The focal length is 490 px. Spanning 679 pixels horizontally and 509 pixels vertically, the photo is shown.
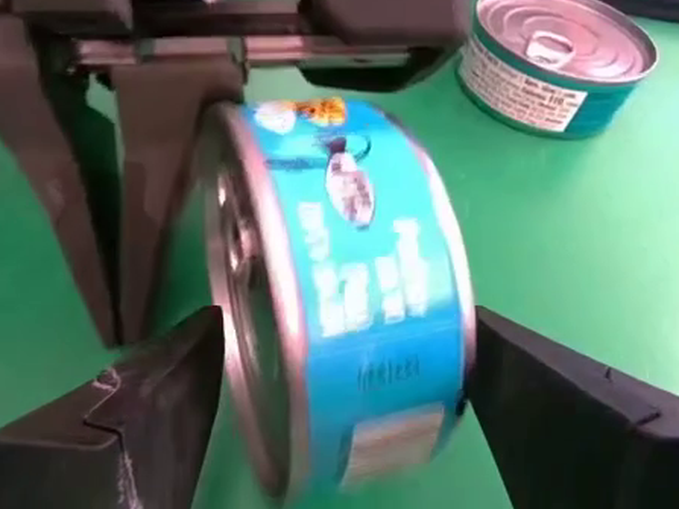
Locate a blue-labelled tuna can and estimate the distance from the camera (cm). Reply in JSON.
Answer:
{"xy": [345, 295], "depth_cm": 7.7}

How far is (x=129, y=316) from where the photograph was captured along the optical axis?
0.134 m

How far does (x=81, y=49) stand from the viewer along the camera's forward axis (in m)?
0.119

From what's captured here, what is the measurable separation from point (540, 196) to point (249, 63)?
0.471ft

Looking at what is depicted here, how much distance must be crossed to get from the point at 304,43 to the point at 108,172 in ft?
0.222

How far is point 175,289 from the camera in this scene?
0.159 metres

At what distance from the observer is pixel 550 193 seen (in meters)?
0.221

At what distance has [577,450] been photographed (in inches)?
2.74

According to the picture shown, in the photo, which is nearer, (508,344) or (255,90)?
(508,344)

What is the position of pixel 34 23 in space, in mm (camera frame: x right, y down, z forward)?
(-70, -53, 106)

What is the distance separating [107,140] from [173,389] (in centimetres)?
10.1

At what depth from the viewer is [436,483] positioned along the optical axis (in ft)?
0.451

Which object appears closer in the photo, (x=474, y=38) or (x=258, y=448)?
(x=258, y=448)

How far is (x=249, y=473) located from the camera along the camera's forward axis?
0.425 feet

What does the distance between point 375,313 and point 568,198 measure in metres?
0.174

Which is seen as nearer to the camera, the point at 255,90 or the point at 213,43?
the point at 213,43

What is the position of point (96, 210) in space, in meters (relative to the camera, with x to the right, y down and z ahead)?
(-0.065, -0.012, 0.128)

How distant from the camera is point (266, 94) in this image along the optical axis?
0.227 meters
